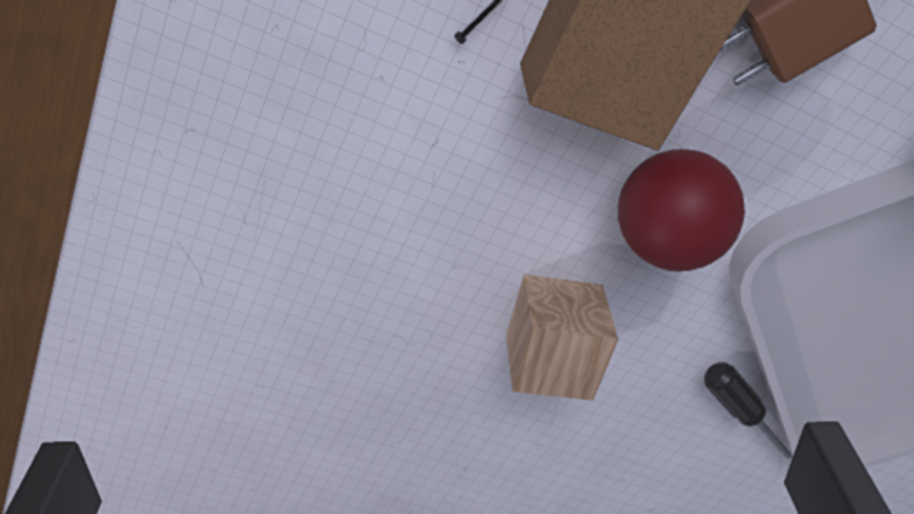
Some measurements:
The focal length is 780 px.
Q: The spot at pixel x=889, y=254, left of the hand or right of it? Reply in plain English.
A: To center on the spot at pixel x=889, y=254, the arm must translate right.
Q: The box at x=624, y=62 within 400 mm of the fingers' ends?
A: yes
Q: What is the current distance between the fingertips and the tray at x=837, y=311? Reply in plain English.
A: The tray at x=837, y=311 sits 385 mm from the gripper's fingertips.
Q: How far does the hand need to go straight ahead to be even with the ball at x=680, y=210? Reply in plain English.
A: Along the gripper's pointing direction, the ball at x=680, y=210 lies ahead of the fingertips by 205 mm.
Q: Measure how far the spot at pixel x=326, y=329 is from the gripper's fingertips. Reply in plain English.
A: Measured at the fingertips, my distance to the spot at pixel x=326, y=329 is 329 mm.
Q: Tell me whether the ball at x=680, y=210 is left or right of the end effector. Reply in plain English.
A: Compared with the jaws, the ball at x=680, y=210 is off to the right.
